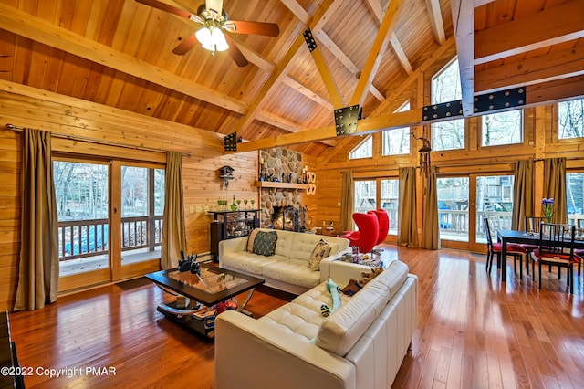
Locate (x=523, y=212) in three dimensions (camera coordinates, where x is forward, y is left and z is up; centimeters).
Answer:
(559, -530, -41)

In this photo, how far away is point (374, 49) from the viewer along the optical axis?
12.7 feet

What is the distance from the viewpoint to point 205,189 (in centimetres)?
551

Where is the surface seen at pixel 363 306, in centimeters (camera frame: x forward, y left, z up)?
(154, -45, -71)

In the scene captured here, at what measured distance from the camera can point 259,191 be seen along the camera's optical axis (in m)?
6.86

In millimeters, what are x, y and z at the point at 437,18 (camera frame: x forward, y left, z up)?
(5527, -3295, 3977)

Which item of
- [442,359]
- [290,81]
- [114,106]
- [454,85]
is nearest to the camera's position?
[442,359]

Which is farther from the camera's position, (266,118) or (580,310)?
(266,118)

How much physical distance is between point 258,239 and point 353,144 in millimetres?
5407

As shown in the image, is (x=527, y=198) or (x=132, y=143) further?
(x=527, y=198)

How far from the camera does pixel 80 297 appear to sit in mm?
3574

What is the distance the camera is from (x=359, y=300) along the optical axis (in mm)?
1598

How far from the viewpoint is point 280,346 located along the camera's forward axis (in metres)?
1.34

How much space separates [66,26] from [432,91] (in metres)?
7.81

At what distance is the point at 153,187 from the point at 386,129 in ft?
14.8

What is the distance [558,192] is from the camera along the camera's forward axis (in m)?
5.21

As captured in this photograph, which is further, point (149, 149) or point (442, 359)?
point (149, 149)

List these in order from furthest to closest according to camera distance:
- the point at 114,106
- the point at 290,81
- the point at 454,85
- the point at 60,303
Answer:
the point at 454,85
the point at 290,81
the point at 114,106
the point at 60,303

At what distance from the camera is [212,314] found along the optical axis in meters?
2.67

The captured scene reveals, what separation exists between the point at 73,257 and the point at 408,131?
27.7ft

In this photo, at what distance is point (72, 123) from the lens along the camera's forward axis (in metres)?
3.67

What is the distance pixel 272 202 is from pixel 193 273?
14.3 ft

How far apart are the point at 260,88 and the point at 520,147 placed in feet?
20.1
